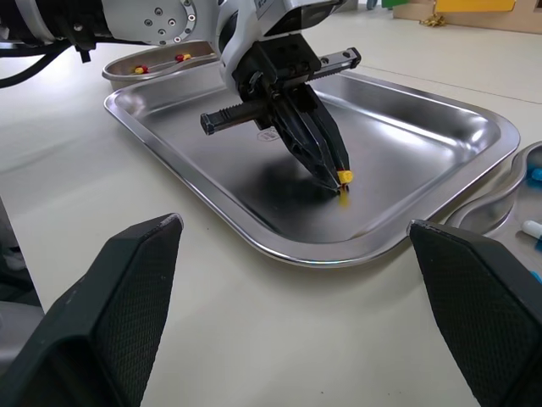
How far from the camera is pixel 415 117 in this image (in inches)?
11.23

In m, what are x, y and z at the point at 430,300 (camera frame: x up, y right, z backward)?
(-0.027, 0.045, -0.092)

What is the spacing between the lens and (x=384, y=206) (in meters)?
0.216

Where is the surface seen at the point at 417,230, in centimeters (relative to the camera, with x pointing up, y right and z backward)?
(-0.8, 4.4, -10.0)

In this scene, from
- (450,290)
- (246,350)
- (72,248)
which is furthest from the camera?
(72,248)

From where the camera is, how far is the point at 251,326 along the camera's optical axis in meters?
0.154

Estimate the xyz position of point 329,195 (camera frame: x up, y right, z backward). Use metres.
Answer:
(0.006, 0.040, -0.229)

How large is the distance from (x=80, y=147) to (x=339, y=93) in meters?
0.266

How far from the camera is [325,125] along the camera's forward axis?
22.3cm

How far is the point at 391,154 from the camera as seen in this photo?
263 mm

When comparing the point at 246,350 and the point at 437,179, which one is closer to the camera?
the point at 246,350

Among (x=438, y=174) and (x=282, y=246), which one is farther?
(x=438, y=174)

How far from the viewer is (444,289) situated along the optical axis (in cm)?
8.3

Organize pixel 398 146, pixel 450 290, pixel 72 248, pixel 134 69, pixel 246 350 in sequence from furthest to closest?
pixel 134 69, pixel 398 146, pixel 72 248, pixel 246 350, pixel 450 290

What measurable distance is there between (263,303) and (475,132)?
20.7 centimetres

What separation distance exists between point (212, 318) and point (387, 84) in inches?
10.15

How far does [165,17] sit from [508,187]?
25.0cm

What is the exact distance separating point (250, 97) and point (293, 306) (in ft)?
0.461

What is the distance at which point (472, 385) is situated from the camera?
7.2cm

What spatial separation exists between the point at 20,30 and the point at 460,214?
314 mm

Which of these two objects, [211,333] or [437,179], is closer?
[211,333]

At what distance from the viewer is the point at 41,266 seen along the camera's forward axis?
199mm

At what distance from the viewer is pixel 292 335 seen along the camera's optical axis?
0.149 meters
